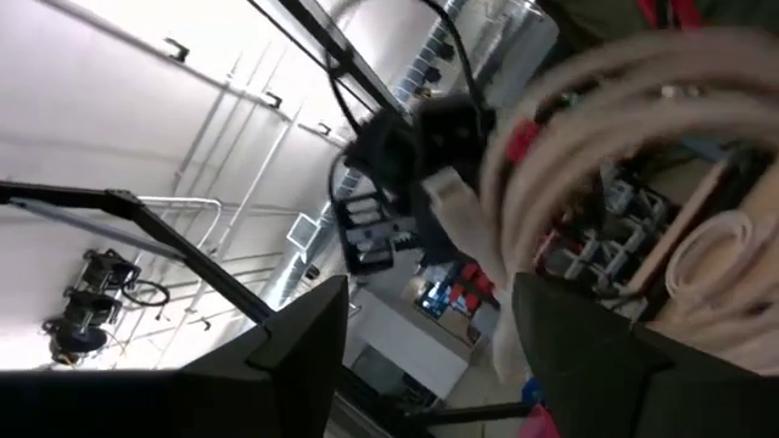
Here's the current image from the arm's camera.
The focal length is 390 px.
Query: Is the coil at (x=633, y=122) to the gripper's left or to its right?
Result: The lateral correction needed for the coil at (x=633, y=122) is to the right.
